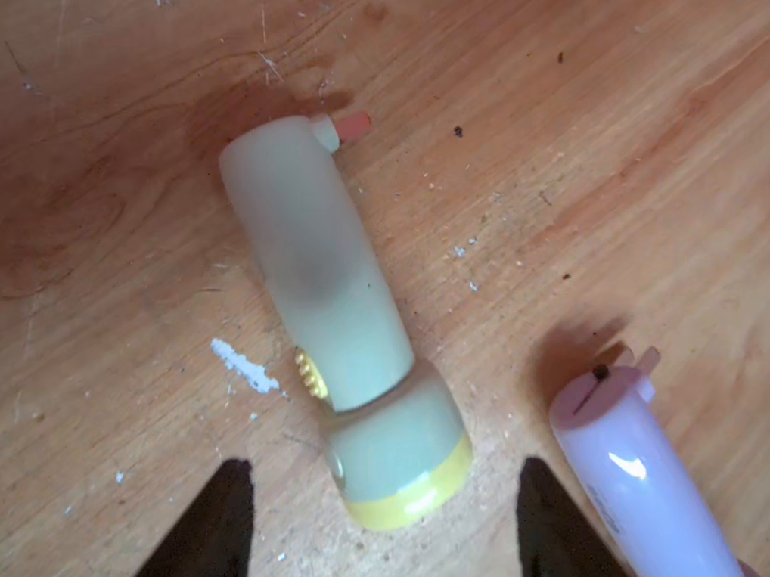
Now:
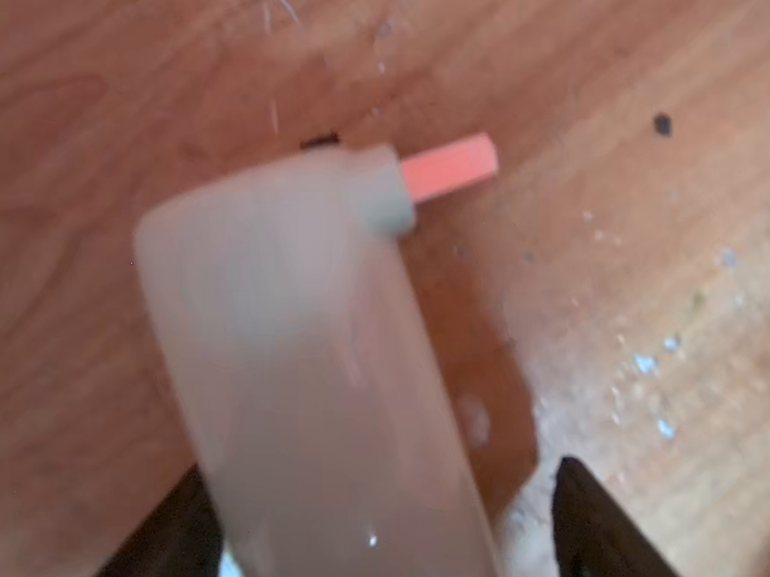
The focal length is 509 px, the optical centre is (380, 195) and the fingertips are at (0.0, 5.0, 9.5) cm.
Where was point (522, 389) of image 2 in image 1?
[398, 264]
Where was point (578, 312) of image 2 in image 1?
[423, 224]
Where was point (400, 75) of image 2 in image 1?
[331, 105]
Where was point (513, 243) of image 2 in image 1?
[389, 188]
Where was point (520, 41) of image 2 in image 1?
[388, 91]
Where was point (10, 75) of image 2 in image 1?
[141, 102]
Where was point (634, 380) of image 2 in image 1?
[454, 260]
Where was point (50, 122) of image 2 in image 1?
[160, 125]
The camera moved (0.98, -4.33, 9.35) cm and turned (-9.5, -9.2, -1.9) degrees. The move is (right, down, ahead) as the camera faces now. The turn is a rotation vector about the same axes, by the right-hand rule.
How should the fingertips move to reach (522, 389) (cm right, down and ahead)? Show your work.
Same point in image 1: (398, 264)
Lens distortion: small
Without the rotation = (398, 264) rotated by (9.5, 9.2, 1.9) degrees = (480, 181)
Shift in y = 181 − 389 = -208 px
Pixels from centre = 181 − 195 = -14 px
Depth = (focal length × move down − pixels from centre × move ahead) / shift = (509 × (-4.33) − (-14) × 9.35) / (-208) = (-2203.97 − (-130.9)) / (-208) = -2073.07 / (-208) = 10.0 cm
Right of the camera ≈ 2.8 cm
Down from the camera ≈ 3.6 cm
From the fingertips = (right, down, depth) − fingertips = (2.8, 3.6, 10.0) − (0.0, 5.0, 9.5) = (2.8, -1.4, 0.5) cm
Between the fingers? maybe
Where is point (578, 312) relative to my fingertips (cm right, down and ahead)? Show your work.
Same point in image 1: (423, 224)
Lens distortion: small
Without the rotation = (423, 224) rotated by (9.5, 9.2, 1.9) degrees = (508, 142)
Shift in y = 142 − 312 = -170 px
Pixels from centre = 142 − 195 = -53 px
Depth = (focal length × move down − pixels from centre × move ahead) / shift = (509 × (-4.33) − (-53) × 9.35) / (-170) = (-2203.97 − (-495.55)) / (-170) = -1708.42 / (-170) = 10.0 cm
Right of the camera = (x − centre x) × depth / focal length = (578 − 380) × 10.0 / 509 = 3.9 cm
Down from the camera = (y − centre y) × depth / focal length = (312 − 195) × 10.0 / 509 = 2.3 cm
From the fingertips = (right, down, depth) − fingertips = (3.9, 2.3, 10.0) − (0.0, 5.0, 9.5) = (3.9, -2.7, 0.5) cm
Between the fingers? no
